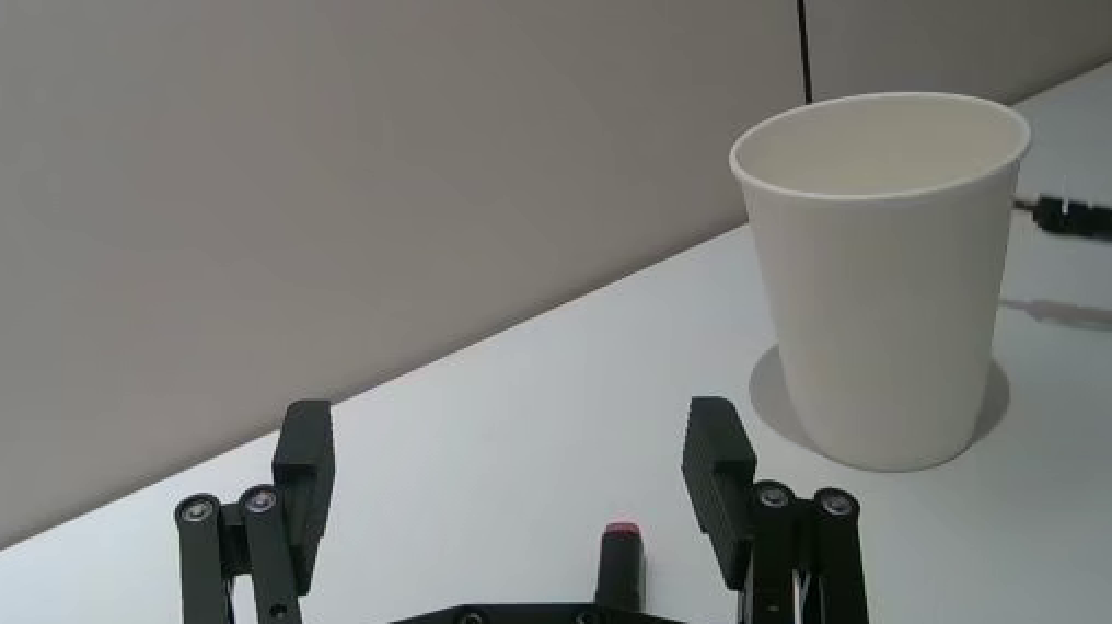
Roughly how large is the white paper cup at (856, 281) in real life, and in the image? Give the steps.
Actual span ≈ 13.1 cm
Edge pixels: (827, 454), (889, 93)
Span in the image = √((889 - 827)² + (454 - 93)²) = 366 px
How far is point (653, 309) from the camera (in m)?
0.43
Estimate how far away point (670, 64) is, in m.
0.44
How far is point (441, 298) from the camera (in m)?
0.43
